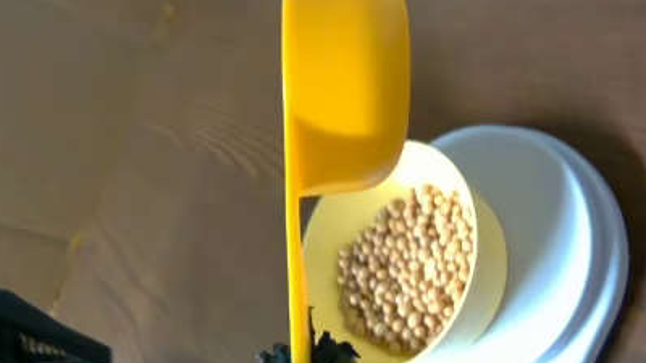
straight-line distance the surface at (x=394, y=189) to the surface at (x=201, y=92) - 18.5 inches
distance from camera to the surface at (x=249, y=305) - 18.7 inches
the surface at (x=394, y=189)/the surface at (x=201, y=92) closer to camera - The surface at (x=394, y=189)
the surface at (x=136, y=323) vs the surface at (x=512, y=44) closest - The surface at (x=512, y=44)
